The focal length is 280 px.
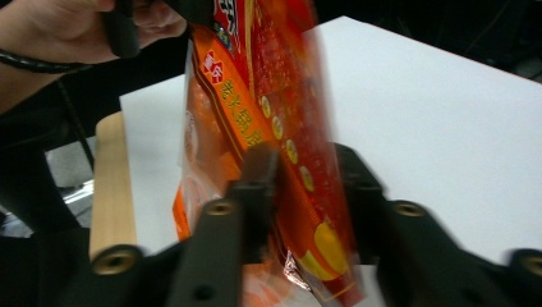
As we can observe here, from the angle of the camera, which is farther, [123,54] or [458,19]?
[458,19]

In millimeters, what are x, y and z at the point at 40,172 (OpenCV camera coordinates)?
(-343, 28, 411)

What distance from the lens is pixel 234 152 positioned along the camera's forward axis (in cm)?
13.1

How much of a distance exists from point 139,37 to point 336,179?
22.5 cm

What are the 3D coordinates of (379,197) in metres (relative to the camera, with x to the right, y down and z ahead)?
(0.030, 0.012, 0.078)

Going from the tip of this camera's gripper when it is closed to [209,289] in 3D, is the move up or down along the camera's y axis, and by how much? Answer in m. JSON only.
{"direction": "down", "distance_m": 0.019}

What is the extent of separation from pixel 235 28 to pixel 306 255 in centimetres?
8.9

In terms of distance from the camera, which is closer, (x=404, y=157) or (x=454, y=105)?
(x=404, y=157)

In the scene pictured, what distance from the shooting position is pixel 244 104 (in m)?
0.116

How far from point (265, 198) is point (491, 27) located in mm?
1604

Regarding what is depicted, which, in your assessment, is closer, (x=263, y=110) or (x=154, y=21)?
(x=263, y=110)

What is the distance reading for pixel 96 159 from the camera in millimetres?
409

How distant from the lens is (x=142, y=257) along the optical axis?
0.061m

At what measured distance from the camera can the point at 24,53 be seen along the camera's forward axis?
0.808 feet

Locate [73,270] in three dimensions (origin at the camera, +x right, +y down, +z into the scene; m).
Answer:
(-0.217, 0.129, 0.304)

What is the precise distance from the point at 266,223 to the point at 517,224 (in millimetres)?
250

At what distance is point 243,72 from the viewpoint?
112 millimetres

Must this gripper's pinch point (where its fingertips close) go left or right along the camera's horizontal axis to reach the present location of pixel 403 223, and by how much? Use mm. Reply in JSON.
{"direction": "right", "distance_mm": 23}

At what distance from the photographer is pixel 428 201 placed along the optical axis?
9.92 inches

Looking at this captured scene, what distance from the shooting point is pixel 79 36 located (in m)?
0.226

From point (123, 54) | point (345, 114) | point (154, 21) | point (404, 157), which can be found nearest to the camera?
point (154, 21)

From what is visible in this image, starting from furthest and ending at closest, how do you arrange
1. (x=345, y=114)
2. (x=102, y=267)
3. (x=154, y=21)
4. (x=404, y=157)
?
(x=345, y=114) → (x=404, y=157) → (x=154, y=21) → (x=102, y=267)

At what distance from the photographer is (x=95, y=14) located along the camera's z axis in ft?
0.689

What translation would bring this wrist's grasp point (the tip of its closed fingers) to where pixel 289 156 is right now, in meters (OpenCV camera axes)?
(-0.003, -0.005, -0.023)

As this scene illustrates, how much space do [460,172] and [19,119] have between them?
568 millimetres

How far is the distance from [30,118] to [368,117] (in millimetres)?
478

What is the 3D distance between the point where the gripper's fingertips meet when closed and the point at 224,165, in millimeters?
49
